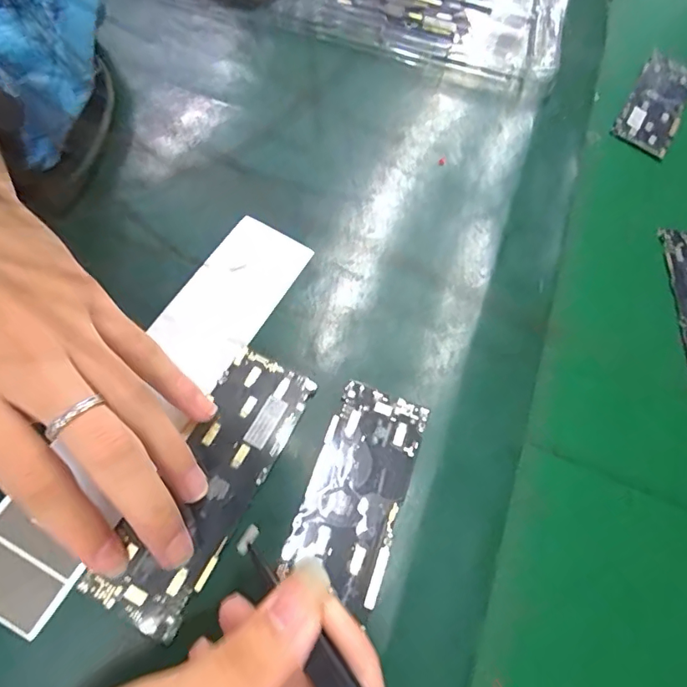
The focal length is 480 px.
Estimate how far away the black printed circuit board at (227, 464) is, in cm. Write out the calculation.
Edge pixels: (292, 370), (126, 618)
Actual size ≈ 13.6 cm
Size in pixels = sqrt((292 - 126)^2 + (618 - 370)^2) = 298 px
Distance from the camera = focal length * actual size / size in pixels = 480 * 13.6 / 298 = 21.9 cm
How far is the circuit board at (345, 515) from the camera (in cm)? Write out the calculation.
Edge pixels: (420, 405), (345, 605)
Actual size ≈ 10.1 cm
Size in pixels = sqrt((420 - 345)^2 + (605 - 405)^2) = 214 px
Distance from the camera = focal length * actual size / size in pixels = 480 * 10.1 / 214 = 22.7 cm
